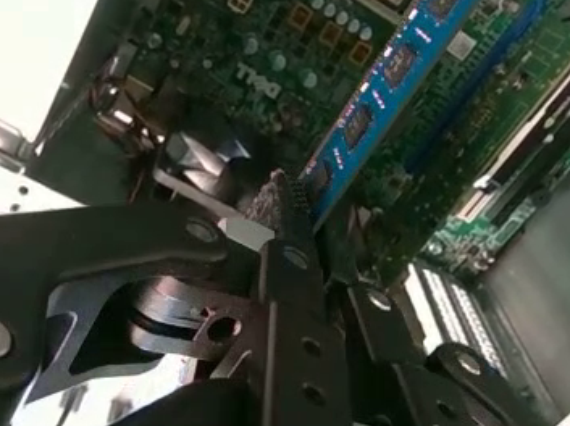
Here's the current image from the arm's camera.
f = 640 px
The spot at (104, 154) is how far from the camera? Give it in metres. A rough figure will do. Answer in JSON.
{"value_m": 0.26}
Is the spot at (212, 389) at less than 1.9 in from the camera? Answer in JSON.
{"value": false}
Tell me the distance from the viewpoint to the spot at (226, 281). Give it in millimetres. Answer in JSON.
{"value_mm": 119}
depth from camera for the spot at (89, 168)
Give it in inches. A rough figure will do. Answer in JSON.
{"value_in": 10}
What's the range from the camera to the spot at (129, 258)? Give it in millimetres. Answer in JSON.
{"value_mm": 100}
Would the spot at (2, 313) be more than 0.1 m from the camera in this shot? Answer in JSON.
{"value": false}
